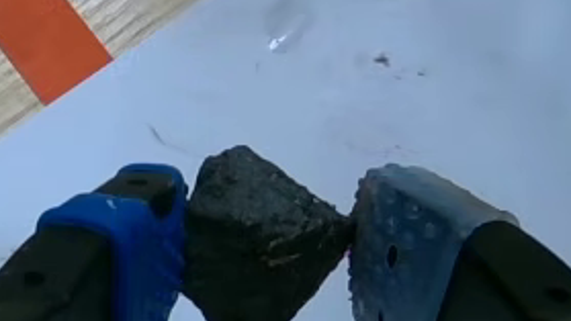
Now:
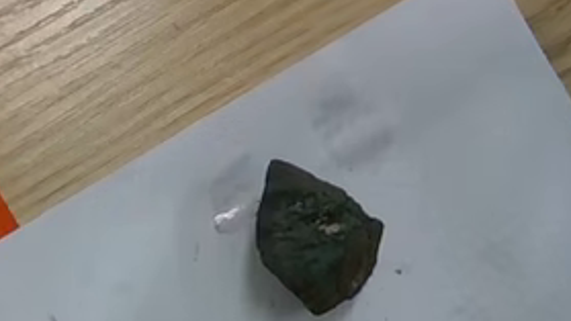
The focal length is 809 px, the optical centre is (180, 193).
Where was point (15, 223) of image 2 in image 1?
[110, 57]
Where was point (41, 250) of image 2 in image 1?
[134, 77]
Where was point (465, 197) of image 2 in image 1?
[468, 14]
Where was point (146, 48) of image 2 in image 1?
out of view
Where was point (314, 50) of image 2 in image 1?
out of view
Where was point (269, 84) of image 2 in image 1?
out of view
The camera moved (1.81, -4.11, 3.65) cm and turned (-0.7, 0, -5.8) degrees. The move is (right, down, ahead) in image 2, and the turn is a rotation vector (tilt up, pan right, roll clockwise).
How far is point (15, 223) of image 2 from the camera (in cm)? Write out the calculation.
In image 1: (110, 57)
Lens distortion: small
Without the rotation = (110, 57) rotated by (0.7, 0, 5.8) degrees = (124, 40)
Parallax in y = 40 - 223 = -183 px
Pixels from centre = 40 - 193 = -153 px
Depth = (focal length × move down - pixels from centre × move ahead) / parallax = (809 × (-4.11) - (-153) × 3.65) / (-183) = (-3324.99 - (-558.45)) / (-183) = -2766.54 / (-183) = 15.1 cm
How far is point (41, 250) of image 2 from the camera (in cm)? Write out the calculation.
In image 1: (134, 77)
Lens distortion: small
Without the rotation = (134, 77) rotated by (0.7, 0, 5.8) degrees = (146, 63)
Parallax in y = 63 - 250 = -187 px
Pixels from centre = 63 - 193 = -130 px
Depth = (focal length × move down - pixels from centre × move ahead) / parallax = (809 × (-4.11) - (-130) × 3.65) / (-187) = (-3324.99 - (-474.5)) / (-187) = -2850.49 / (-187) = 15.2 cm
